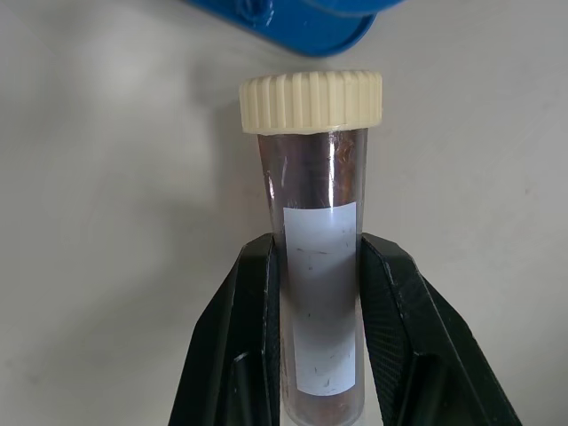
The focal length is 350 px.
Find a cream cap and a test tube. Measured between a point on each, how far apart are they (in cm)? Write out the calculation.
Cream cap: pixel (324, 101), depth ≈ 7.2 cm
Test tube: pixel (311, 119), depth ≈ 7.3 cm
Difference in the image plane ≈ 0.4 cm
Depth difference = 7.3 − 7.2 = 0.1 cm
Total distance = √(difference in the image plane² + depth difference²) = √(0.4² + 0.1²) = 0.4 cm
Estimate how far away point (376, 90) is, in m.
0.078
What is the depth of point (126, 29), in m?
0.092
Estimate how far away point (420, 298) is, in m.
0.068
